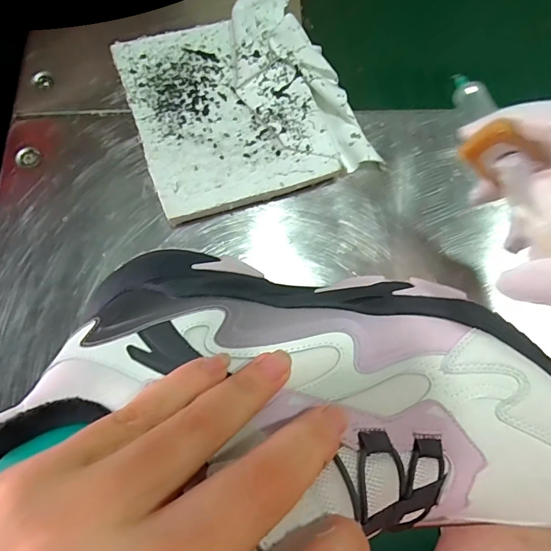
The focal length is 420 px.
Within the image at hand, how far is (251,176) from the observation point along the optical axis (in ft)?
0.98

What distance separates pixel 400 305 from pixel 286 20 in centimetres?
24.8

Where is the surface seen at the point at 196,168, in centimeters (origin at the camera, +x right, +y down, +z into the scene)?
(-5.6, -7.6, 30.0)

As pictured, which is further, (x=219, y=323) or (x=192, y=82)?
(x=192, y=82)

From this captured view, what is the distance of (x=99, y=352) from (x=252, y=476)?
0.299 feet

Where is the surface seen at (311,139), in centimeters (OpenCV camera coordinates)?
(2.6, -9.9, 30.5)

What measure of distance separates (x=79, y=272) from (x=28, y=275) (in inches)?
1.39

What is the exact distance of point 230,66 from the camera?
12.85 inches

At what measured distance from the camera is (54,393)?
0.16 meters

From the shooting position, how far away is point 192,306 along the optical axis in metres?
0.20

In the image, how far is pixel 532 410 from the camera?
0.603 ft

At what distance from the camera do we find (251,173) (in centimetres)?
30.0

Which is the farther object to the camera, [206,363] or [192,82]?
[192,82]

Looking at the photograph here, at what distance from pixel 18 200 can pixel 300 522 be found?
0.30m

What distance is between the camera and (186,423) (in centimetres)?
12.5

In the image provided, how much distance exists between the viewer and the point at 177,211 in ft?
0.95

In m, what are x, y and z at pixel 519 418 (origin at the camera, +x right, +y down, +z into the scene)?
(0.106, 0.062, 0.182)

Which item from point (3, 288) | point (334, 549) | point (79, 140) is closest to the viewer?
point (334, 549)

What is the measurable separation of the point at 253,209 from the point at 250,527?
0.23 m

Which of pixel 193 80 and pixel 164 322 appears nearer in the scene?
pixel 164 322

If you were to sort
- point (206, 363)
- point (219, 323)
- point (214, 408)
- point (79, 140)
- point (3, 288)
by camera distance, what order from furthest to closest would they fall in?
point (79, 140)
point (3, 288)
point (219, 323)
point (206, 363)
point (214, 408)

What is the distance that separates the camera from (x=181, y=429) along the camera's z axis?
0.12m

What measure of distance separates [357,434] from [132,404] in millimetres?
85
